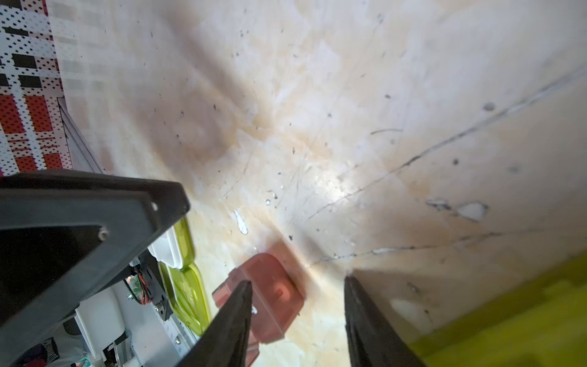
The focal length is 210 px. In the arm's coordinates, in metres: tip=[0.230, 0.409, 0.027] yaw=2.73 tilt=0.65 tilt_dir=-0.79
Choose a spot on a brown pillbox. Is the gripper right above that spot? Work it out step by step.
Brown pillbox: pixel (269, 286)
Where the gripper would land: (315, 276)
Gap right in the image ≈ -0.020 m
Gap up in the image ≈ -0.005 m
Image right, in the arm's axes = (cos(yaw), sin(yaw)) = (cos(2.73), sin(2.73)) = (-0.916, 0.400)
Image up, in the arm's axes = (-sin(yaw), cos(yaw)) = (-0.400, -0.916)
Move = gap right · image right + gap up · image up = -0.020 · (-0.916, 0.400) + (-0.005) · (-0.400, -0.916) = (0.020, -0.003) m
Target = tip + move = (0.230, 0.409) + (0.020, -0.003) = (0.250, 0.406) m
Length of the move = √(0.020² + (-0.003)²) = 0.02022 m
Lined up (within 0.02 m)? 0.02022 ≥ 0.02, so no
